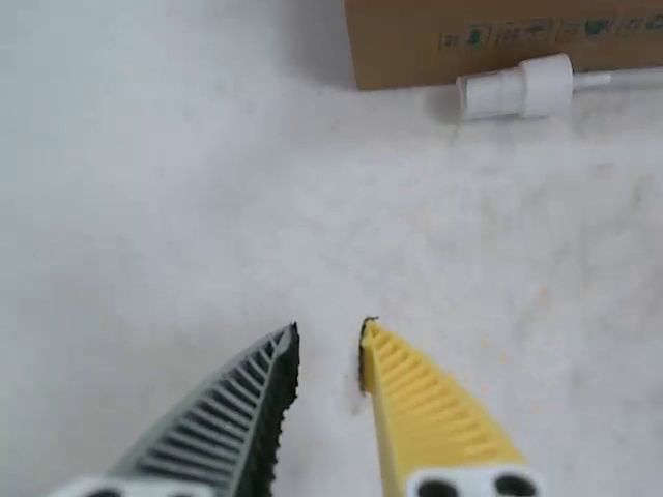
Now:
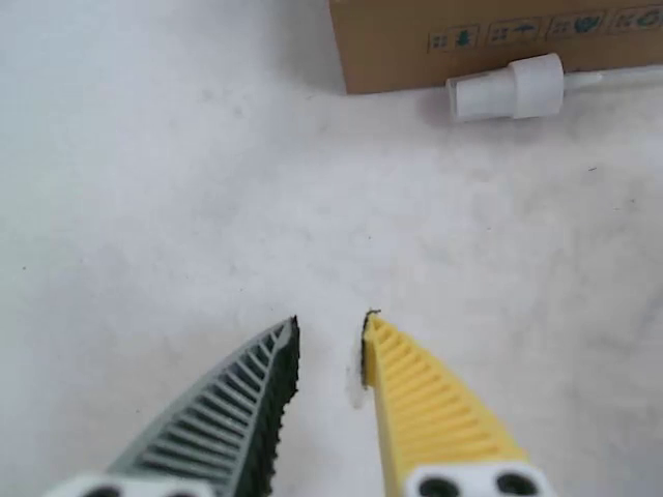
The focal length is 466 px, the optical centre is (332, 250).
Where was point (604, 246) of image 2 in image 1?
[608, 246]
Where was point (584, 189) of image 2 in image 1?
[591, 189]
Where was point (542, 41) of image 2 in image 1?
[552, 42]
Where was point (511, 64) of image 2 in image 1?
[521, 63]
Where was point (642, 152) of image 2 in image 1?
[649, 153]
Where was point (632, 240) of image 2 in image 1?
[636, 240]
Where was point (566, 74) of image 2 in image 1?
[575, 73]
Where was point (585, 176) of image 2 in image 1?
[592, 176]
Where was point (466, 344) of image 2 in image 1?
[470, 339]
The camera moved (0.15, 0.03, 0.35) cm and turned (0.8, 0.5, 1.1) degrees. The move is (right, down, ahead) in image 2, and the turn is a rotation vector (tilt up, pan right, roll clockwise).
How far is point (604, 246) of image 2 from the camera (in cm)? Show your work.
In image 1: (608, 246)
Lens distortion: small
Corrected for the turn = (608, 246) rotated by (-0.8, -0.5, -1.1) degrees = (602, 247)
Parallax in x = 602 - 604 = -2 px, too small to triangulate
Estimated depth: about 17.6 cm
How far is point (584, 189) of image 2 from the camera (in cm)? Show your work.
In image 1: (591, 189)
Lens distortion: small
Corrected for the turn = (591, 189) rotated by (-0.8, -0.5, -1.1) degrees = (584, 191)
Parallax in y = 191 - 189 = 2 px, too small to triangulate
Estimated depth: about 18.5 cm
